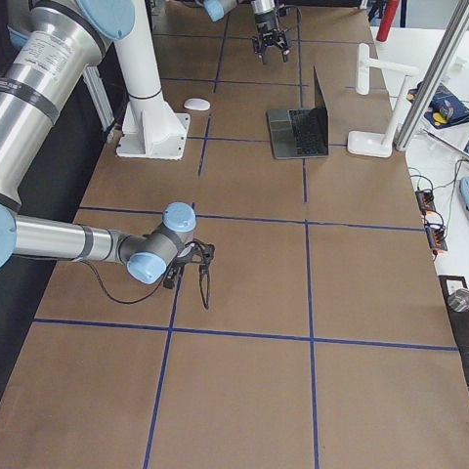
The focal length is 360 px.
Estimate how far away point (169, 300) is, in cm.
107.4
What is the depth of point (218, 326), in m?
1.027
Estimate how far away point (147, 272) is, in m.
0.774
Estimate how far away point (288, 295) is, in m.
1.083
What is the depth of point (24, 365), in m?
0.964
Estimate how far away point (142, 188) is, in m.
1.322
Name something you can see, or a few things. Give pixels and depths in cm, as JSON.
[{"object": "grey open laptop", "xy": [304, 132], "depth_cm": 149.5}, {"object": "black box with metal cylinder", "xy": [459, 299], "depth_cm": 108.3}, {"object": "white desk lamp", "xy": [362, 144], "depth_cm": 143.4}, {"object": "blue patterned pencil case", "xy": [447, 109], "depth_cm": 170.9}, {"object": "red cylinder", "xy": [386, 25], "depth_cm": 206.2}, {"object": "aluminium frame post", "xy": [463, 15], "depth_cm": 101.9}]
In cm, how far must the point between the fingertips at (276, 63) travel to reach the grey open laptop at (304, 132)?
30.0
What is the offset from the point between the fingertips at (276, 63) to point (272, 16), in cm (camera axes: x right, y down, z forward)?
-2.5, -10.5, -11.5
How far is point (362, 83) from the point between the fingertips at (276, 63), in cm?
36.0
